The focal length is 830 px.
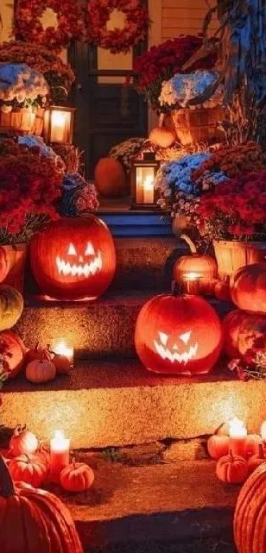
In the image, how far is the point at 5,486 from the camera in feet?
8.67

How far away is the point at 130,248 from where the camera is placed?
16.5 ft

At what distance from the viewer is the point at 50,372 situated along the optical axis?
3.85 m

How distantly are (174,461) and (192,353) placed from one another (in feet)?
1.72

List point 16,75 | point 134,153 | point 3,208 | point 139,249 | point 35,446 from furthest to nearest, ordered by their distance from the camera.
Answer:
1. point 134,153
2. point 16,75
3. point 139,249
4. point 3,208
5. point 35,446

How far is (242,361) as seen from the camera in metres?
4.06

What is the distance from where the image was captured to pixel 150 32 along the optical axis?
9.77 metres

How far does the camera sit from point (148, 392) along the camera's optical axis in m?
3.79

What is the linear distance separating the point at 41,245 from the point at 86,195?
0.74m

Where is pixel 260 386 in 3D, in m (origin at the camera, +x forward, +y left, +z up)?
(3.91, -0.60, -0.52)

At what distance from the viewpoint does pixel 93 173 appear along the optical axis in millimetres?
9917

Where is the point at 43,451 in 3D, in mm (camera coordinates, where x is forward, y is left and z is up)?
(3588, 390, -765)

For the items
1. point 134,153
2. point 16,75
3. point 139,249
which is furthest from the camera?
point 134,153

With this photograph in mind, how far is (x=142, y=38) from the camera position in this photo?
9.77 meters

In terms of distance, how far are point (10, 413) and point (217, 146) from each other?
3.48m

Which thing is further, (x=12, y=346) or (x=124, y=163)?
(x=124, y=163)

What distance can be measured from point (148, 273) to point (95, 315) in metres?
0.84

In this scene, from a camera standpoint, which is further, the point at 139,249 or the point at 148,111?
the point at 148,111

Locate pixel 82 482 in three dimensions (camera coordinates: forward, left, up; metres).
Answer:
(3.37, 0.21, -0.84)

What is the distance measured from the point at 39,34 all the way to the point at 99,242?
5.65m

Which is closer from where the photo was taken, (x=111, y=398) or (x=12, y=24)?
(x=111, y=398)

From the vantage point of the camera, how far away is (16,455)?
350 cm

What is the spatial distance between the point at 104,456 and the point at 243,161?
215 centimetres
